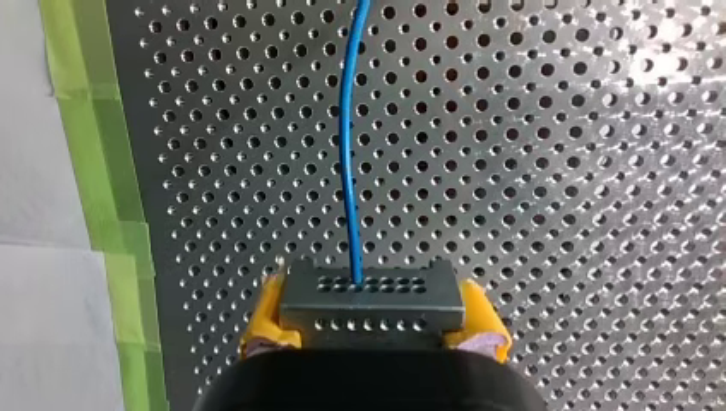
- checking depth order, the spot at (524,208) or the spot at (165,372) nearer the camera?
= spot at (524,208)
- Measure the straight-line distance from the tabletop at (555,172) to the spot at (228,230). Use cm.
= 24.1
- At what distance from the camera does the tabletop at (555,172) appear? Use cm.
= 35.0
- What depth would a depth sensor at the camera report for the spot at (228,230)? Use cm.
= 39.3
- What's the range from the camera to the spot at (649,377)? Use cm.
= 38.7
